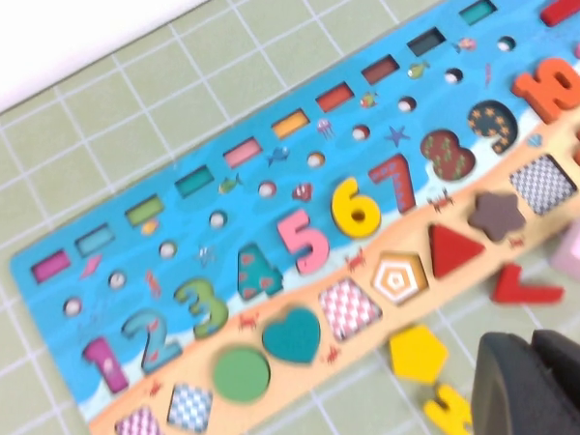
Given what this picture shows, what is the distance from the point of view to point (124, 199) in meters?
0.40

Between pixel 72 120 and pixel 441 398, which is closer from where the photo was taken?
pixel 441 398

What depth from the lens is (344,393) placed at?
1.188 feet

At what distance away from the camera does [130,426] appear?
35.9 centimetres

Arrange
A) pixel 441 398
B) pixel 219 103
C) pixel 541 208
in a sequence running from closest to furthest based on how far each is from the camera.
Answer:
pixel 441 398 → pixel 541 208 → pixel 219 103

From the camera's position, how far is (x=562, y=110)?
1.344 feet

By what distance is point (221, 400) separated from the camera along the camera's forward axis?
359 mm

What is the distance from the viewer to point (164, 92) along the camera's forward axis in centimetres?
43.2

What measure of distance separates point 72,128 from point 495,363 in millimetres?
387

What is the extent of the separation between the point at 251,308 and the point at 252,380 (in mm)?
45

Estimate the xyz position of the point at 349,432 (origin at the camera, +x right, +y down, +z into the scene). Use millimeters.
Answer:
(36, 130, 356)

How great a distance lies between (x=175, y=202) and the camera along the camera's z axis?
0.40m

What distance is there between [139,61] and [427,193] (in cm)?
23.1

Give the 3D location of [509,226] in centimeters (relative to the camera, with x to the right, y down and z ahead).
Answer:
(14.3, 0.6, 38.2)

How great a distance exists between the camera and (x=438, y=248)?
0.38m

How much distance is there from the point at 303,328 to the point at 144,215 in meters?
0.13

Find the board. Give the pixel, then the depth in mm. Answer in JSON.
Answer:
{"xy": [368, 99], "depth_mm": 419}
